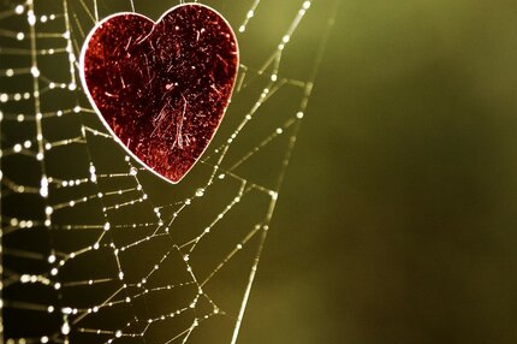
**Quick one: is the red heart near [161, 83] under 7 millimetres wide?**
no

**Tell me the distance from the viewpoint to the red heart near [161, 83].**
approx. 116 millimetres

